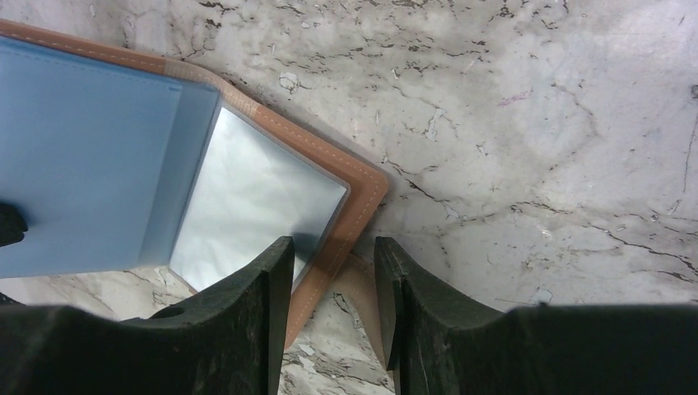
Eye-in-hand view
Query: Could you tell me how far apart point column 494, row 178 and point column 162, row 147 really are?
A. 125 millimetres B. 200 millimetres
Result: A
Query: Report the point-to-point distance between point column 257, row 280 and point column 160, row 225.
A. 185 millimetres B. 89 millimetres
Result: B
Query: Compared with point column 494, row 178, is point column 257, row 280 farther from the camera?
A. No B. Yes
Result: A
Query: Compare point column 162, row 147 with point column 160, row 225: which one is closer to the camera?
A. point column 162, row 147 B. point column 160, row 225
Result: A
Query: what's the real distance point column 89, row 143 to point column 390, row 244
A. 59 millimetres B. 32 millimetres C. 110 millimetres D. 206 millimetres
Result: C
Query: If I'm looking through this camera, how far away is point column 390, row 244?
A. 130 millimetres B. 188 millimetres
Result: A
